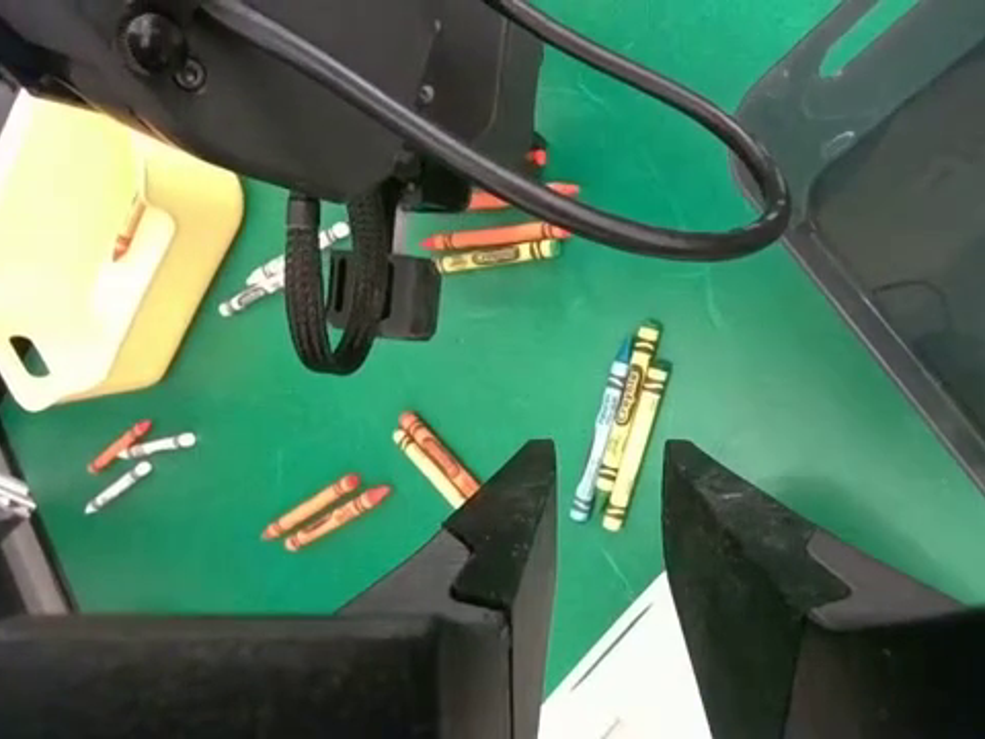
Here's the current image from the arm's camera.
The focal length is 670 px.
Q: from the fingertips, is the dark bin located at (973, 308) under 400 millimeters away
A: yes
